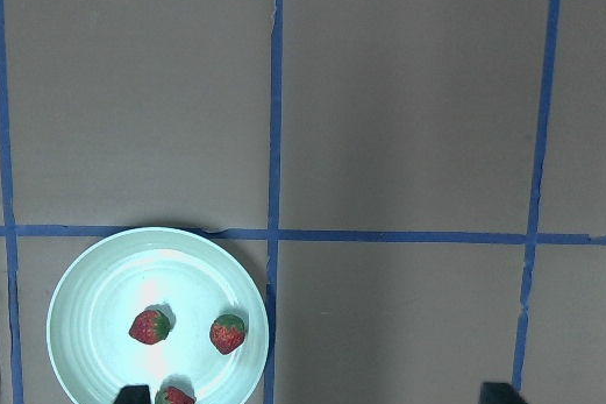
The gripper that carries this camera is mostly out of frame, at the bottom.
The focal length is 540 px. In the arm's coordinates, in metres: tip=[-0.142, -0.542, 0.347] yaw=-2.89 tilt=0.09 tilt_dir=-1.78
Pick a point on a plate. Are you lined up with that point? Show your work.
Plate: pixel (92, 331)
Where the gripper would land: (281, 263)
Error right in the picture ≈ -0.174 m
Error up in the picture ≈ -0.059 m
Picture right, in the arm's axes = (cos(yaw), sin(yaw)) = (cos(-2.89), sin(-2.89)) = (-0.969, -0.249)
Picture up, in the arm's axes = (-sin(yaw), cos(yaw)) = (0.249, -0.969)
Move = error right × picture right + error up × picture up = -0.174 × (-0.969, -0.249) + (-0.059) × (0.249, -0.969) = (0.154, 0.100) m
New position = tip + move = (-0.142, -0.542) + (0.154, 0.100) = (0.012, -0.442) m
Length of the move = √(0.154² + 0.100²) = 0.184 m
Lined up (within 0.02 m)? 0.184 ≥ 0.02, so no
